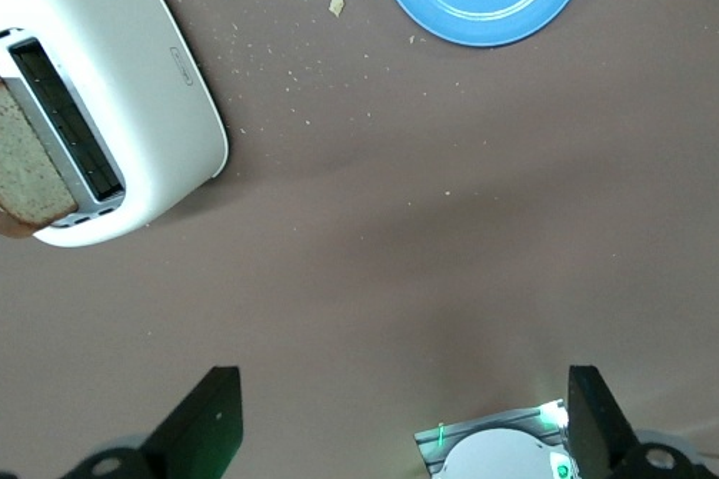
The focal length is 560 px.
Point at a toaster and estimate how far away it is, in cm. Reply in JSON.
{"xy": [80, 36], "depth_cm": 40.6}
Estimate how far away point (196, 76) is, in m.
0.547
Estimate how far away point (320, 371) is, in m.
0.682
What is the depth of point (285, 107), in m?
0.581
